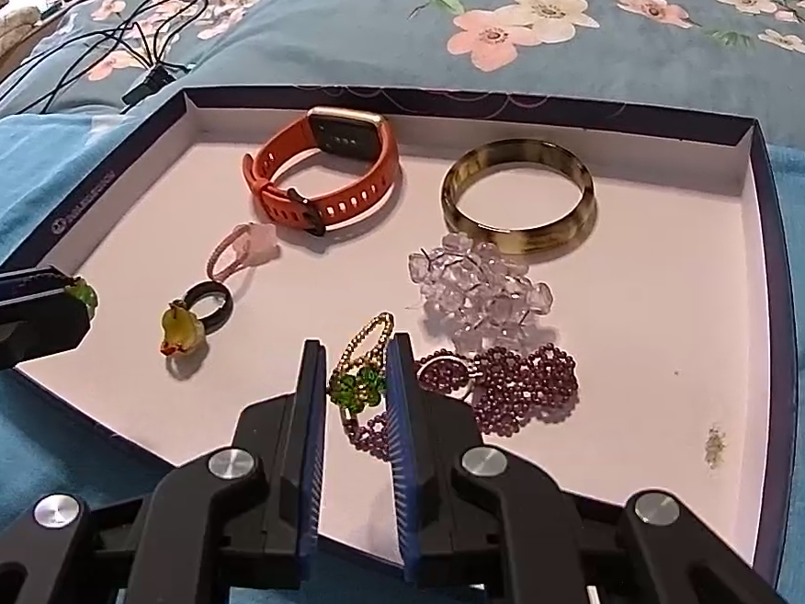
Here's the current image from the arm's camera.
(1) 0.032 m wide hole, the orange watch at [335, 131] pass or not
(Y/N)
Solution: N
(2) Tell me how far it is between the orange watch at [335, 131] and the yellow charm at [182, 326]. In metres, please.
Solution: 0.115 m
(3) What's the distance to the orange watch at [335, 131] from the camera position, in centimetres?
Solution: 26.1 cm
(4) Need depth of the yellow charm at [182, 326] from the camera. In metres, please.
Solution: 0.199 m
